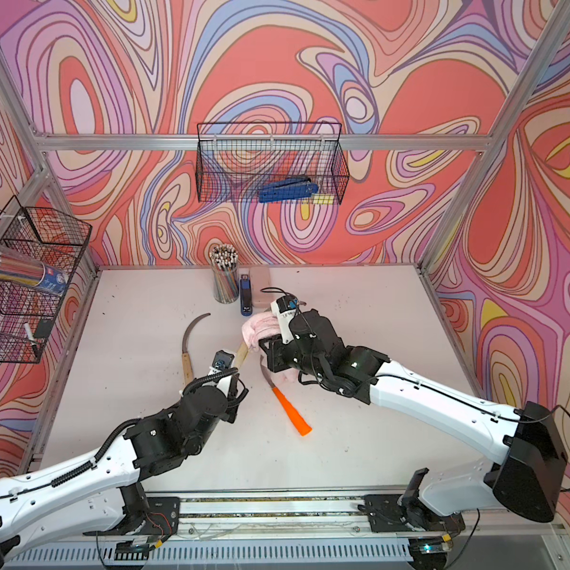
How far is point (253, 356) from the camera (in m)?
0.79
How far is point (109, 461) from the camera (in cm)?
50.4
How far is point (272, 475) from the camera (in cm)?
82.3
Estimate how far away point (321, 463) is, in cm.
82.0
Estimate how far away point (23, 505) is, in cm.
43.7
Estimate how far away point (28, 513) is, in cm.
43.4
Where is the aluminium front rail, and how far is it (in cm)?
(168, 515), 74.3 cm
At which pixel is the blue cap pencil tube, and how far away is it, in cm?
(55, 280), 77.5 cm
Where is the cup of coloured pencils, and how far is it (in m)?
(225, 281), 1.051 m
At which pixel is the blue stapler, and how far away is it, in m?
(245, 284), 1.140 m
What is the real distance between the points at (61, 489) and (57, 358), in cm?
66.7
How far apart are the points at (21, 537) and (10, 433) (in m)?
0.44
